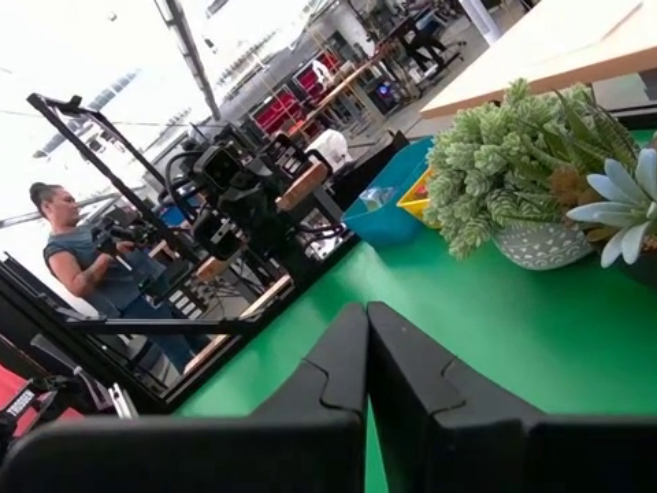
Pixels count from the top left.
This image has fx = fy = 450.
* **the point at (654, 175) z-depth:** 21 cm.
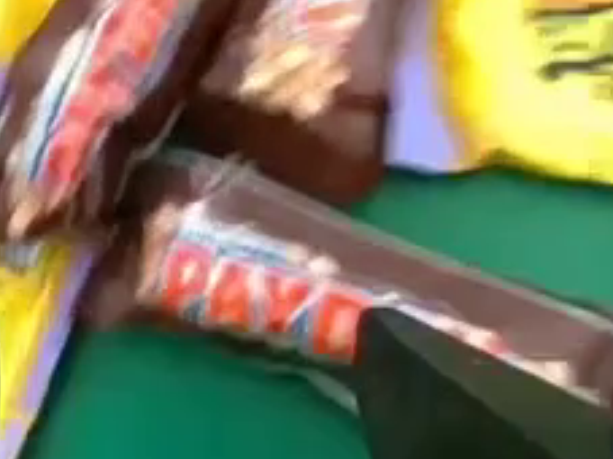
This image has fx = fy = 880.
* **the point at (506, 395) z-depth:** 9 cm.
